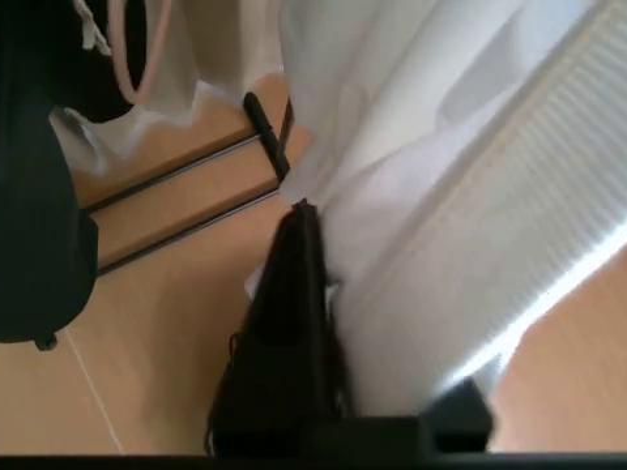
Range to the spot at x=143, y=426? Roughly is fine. 105 cm
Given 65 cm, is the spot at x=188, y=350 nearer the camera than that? No
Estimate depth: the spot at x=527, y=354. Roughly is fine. 125 cm
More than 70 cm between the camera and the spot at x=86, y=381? Yes
